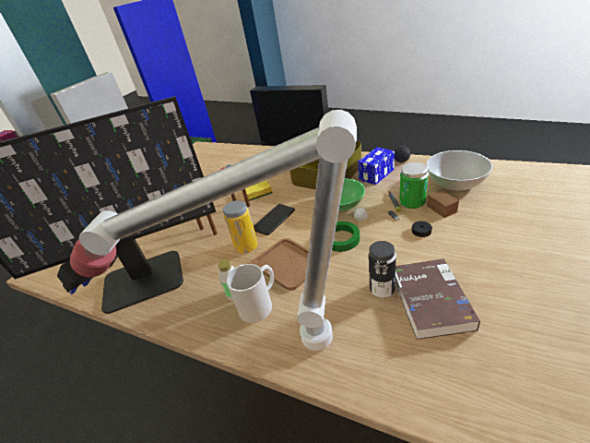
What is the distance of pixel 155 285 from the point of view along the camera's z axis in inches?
38.58

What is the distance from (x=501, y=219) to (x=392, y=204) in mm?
304

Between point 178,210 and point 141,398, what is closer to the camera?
point 178,210

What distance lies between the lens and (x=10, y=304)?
2.006 meters

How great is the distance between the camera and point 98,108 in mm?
2282

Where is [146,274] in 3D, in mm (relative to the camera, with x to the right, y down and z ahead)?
(-428, 152, 1016)

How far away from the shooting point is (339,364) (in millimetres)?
724

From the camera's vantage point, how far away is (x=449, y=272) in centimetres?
82.7

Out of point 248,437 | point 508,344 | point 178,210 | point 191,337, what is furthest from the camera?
point 248,437

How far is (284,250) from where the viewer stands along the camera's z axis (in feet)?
3.361

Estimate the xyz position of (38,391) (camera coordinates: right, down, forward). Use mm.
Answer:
(-1108, 734, 1526)

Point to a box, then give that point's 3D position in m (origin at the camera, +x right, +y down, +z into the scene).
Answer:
[376, 165], at (0.274, -0.187, 1.187)

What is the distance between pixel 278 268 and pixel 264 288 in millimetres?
163

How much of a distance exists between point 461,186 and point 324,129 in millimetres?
777

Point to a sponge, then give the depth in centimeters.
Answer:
(258, 190), 126.3 centimeters

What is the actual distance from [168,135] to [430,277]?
2.288ft

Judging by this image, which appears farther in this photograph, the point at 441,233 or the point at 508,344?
the point at 441,233

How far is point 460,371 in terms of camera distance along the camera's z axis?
2.213 ft

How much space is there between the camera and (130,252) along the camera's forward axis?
0.961m

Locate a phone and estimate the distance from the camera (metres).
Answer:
(273,219), 1.147 metres
